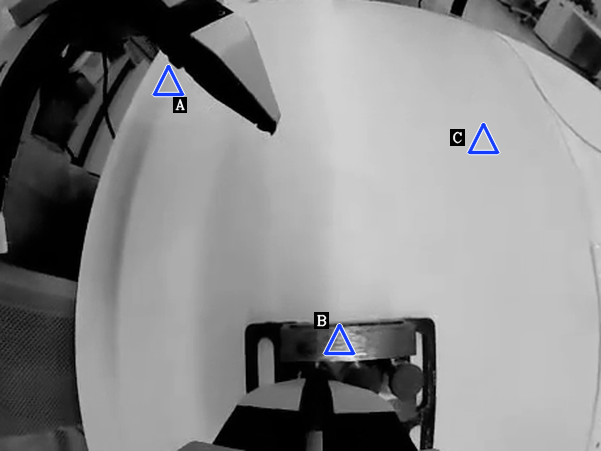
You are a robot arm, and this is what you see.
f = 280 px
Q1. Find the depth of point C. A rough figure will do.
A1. ~24 cm

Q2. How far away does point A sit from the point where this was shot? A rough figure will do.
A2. ~29 cm

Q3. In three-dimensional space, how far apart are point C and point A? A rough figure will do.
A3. ~38 cm

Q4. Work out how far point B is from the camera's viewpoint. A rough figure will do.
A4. ~14 cm

